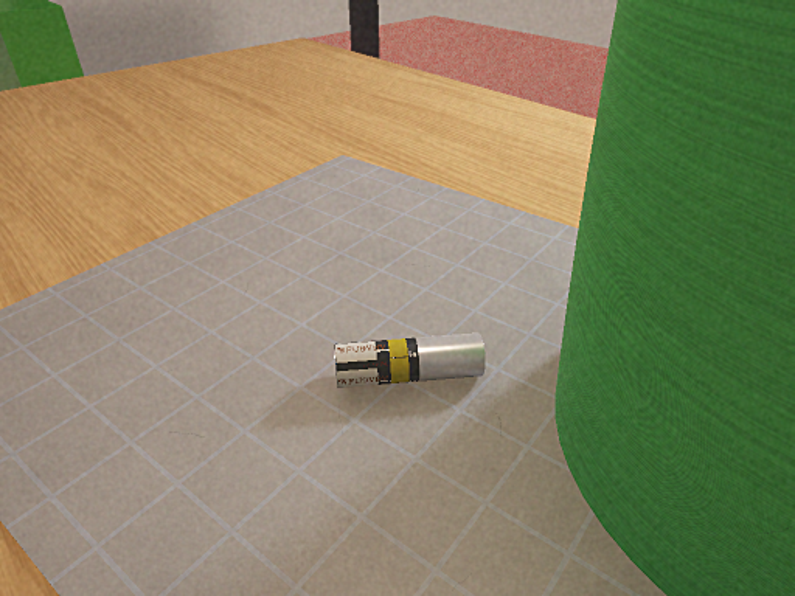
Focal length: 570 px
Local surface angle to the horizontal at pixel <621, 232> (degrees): 88 degrees
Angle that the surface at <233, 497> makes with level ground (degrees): 0 degrees
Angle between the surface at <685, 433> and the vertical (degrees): 3 degrees
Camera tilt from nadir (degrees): 54 degrees
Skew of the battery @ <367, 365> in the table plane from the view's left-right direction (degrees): 6 degrees
